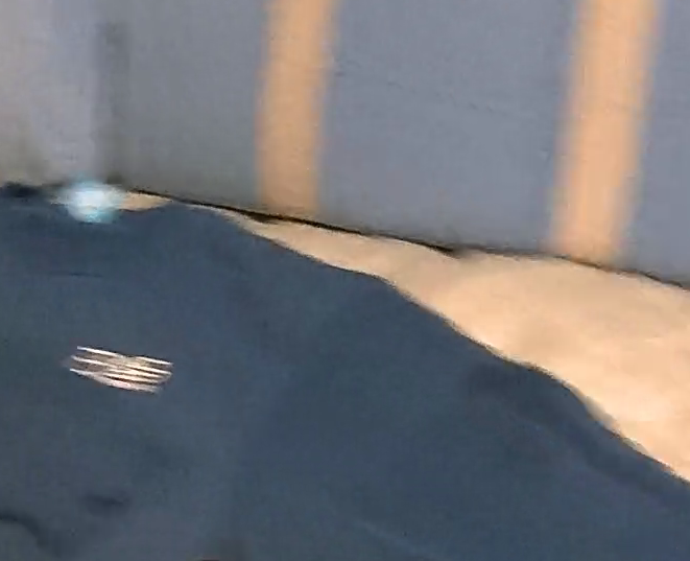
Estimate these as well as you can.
How far off is point (637, 70) from whoever took this picture?

Roughly 18.1 in.

Quick one: depth of the sweatshirt at (17, 321)?

19.7 in, roughly.

In this image, is point (687, 368) over 8 in away from the camera?

yes

Camera distance of point (643, 180)?

It's about 18.7 in away.

Which object has the greater depth, point (323, 489) or point (593, 107)?

Point (593, 107) is the more distant one.

Point (687, 368) from the sweatshirt at (17, 321), distance?

17.1 in

How far is point (357, 159) located from point (593, 107)?

Roughly 6.5 in.

